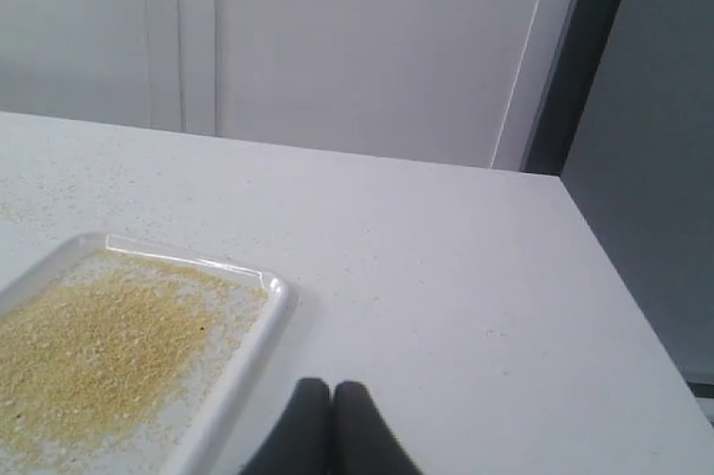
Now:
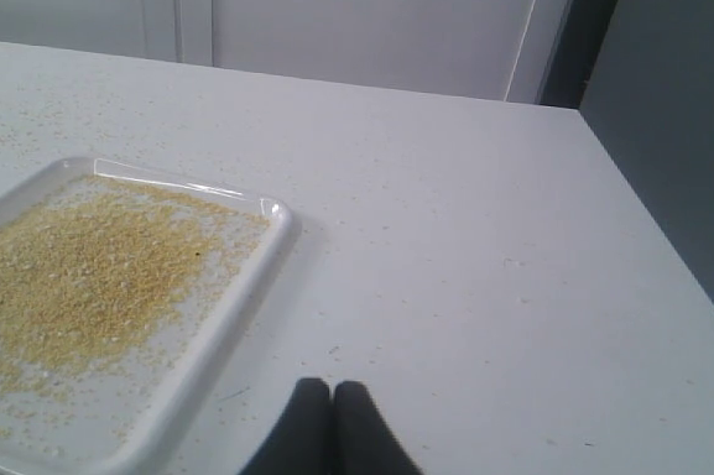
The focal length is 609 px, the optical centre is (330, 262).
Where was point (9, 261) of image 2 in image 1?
[29, 339]
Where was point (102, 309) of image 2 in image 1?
[114, 386]
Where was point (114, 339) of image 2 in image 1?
[125, 415]
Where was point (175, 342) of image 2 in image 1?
[181, 417]
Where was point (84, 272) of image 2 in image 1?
[98, 350]
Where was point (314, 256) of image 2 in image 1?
[310, 329]
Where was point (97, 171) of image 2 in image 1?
[109, 246]
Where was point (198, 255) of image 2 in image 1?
[202, 330]
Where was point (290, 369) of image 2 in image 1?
hidden
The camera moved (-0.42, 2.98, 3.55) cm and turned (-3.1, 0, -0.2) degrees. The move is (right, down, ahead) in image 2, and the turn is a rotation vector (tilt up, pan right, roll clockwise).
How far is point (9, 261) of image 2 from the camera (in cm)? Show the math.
Same point in image 1: (29, 339)
Lens distortion: small
With the camera's turn undone = (29, 339) rotated by (3.1, 0, 0.2) degrees = (30, 305)
Parallax in y = 305 - 261 = 44 px
Pixels from centre = 305 - 262 = 43 px
Depth = (focal length × move down - pixels from centre × move ahead) / parallax = (609 × 2.98 - 43 × 3.55) / 44 = (1814.82 - 152.65) / 44 = 1662.17 / 44 = 37.8 cm
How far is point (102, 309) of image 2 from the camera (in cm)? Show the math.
Same point in image 1: (114, 386)
Lens distortion: small
With the camera's turn undone = (114, 386) rotated by (3.1, 0, 0.2) degrees = (116, 351)
Parallax in y = 351 - 309 = 42 px
Pixels from centre = 351 - 262 = 89 px
Depth = (focal length × move down - pixels from centre × move ahead) / parallax = (609 × 2.98 - 89 × 3.55) / 42 = (1814.82 - 315.95) / 42 = 1498.87 / 42 = 35.7 cm
